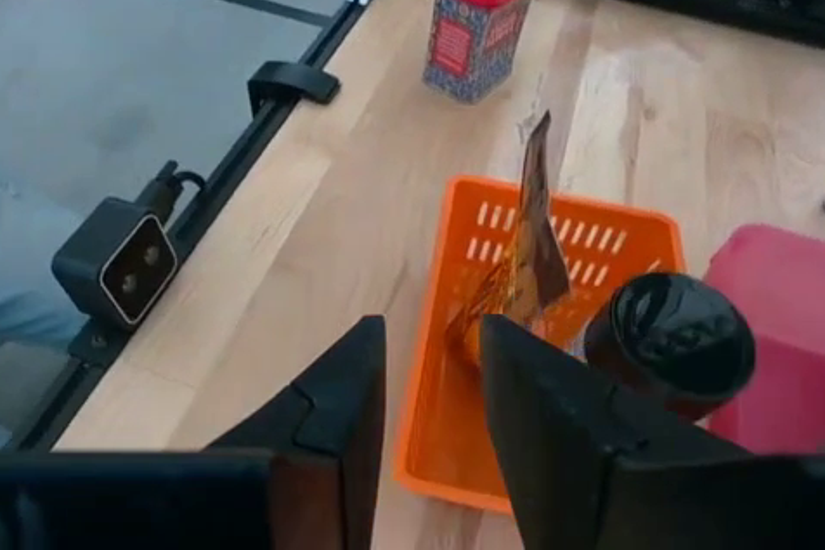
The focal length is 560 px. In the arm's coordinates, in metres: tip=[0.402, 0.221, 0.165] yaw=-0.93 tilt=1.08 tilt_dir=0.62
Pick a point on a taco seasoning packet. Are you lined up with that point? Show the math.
Taco seasoning packet: pixel (532, 210)
Where the gripper would land, going straight down: (389, 543)
Error right in the picture: about 0.041 m
Error up in the picture: about 0.068 m
Picture right, in the arm's axes = (cos(yaw), sin(yaw)) = (cos(-0.93), sin(-0.93)) = (0.598, -0.802)
Picture up, in the arm's axes = (-sin(yaw), cos(yaw)) = (0.802, 0.598)
Move = error right * picture right + error up * picture up = 0.041 * (0.598, -0.802) + 0.068 * (0.802, 0.598) = (0.079, 0.008) m
Goal = tip + move = (0.402, 0.221) + (0.079, 0.008) = (0.481, 0.229) m
Length of the move = sqrt(0.079^2 + 0.008^2) = 0.079 m
Lined up (within 0.02 m)? 0.079 >= 0.02, so no
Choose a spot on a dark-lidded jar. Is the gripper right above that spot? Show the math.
Dark-lidded jar: pixel (669, 342)
Where the gripper would land, going straight down: (389, 543)
Error right in the picture: about 0.074 m
Error up in the picture: about 0.024 m
Picture right, in the arm's axes = (cos(yaw), sin(yaw)) = (cos(-0.93), sin(-0.93)) = (0.598, -0.802)
Picture up, in the arm's axes = (-sin(yaw), cos(yaw)) = (0.802, 0.598)
Move = error right * picture right + error up * picture up = 0.074 * (0.598, -0.802) + 0.024 * (0.802, 0.598) = (0.064, -0.045) m
Goal = tip + move = (0.402, 0.221) + (0.064, -0.045) = (0.466, 0.176) m
Length of the move = sqrt(0.064^2 + (-0.045)^2) = 0.078 m
Lined up (within 0.02 m)? 0.078 >= 0.02, so no
